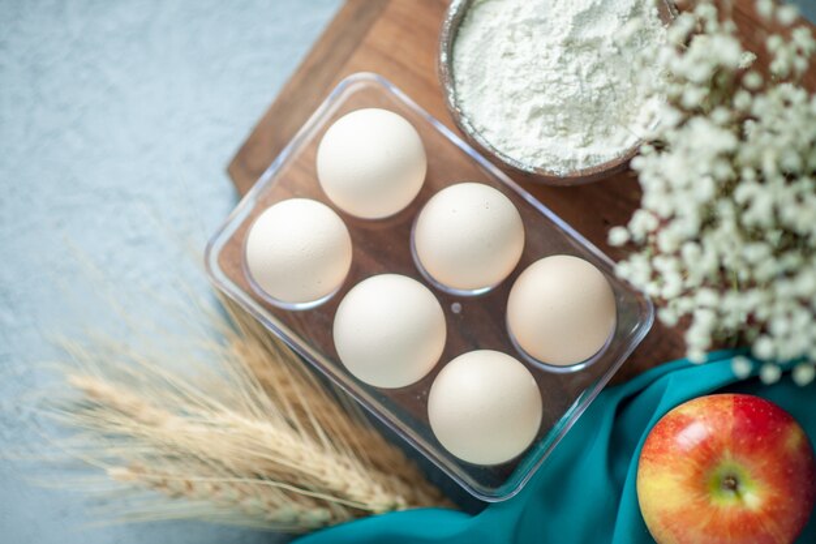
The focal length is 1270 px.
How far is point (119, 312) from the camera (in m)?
0.566
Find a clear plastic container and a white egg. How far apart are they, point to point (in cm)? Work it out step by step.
Clear plastic container: at (456, 308), depth ≈ 50.7 cm
White egg: at (485, 407), depth ≈ 47.2 cm
Difference in the image plane ≈ 3.7 cm
Depth difference = 50.7 - 47.2 = 3.5 cm
Straight-line distance = √(difference in the image plane² + depth difference²) = √(3.7² + 3.5²) = 5.1 cm
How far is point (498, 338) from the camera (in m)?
0.506
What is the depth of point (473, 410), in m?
0.473
